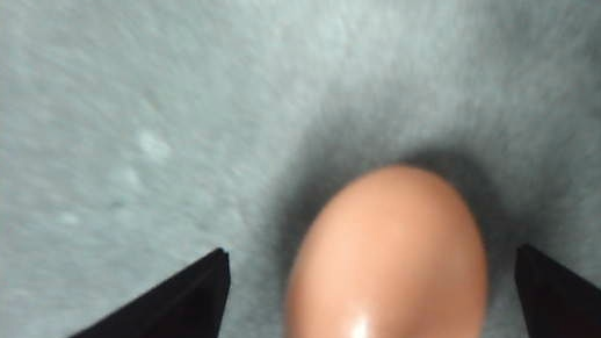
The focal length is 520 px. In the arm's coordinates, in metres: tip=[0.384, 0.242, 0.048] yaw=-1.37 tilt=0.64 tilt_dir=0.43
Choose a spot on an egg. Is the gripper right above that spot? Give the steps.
Egg: pixel (388, 292)
Where the gripper would land: (375, 263)
Offset right in the image ≈ 0.005 m
Offset up in the image ≈ -0.005 m
Image right, in the arm's axes = (cos(yaw), sin(yaw)) = (cos(-1.37), sin(-1.37)) = (0.199, -0.980)
Image up, in the arm's axes = (-sin(yaw), cos(yaw)) = (0.980, 0.199)
Move = offset right * image right + offset up * image up = 0.005 * (0.199, -0.980) + (-0.005) * (0.980, 0.199) = (-0.004, -0.006) m
Goal = tip + move = (0.384, 0.242) + (-0.004, -0.006) = (0.380, 0.236) m
Distance to move = sqrt((-0.004)^2 + (-0.006)^2) = 0.007 m
Lined up (within 0.02 m)? 0.007 < 0.02, so yes
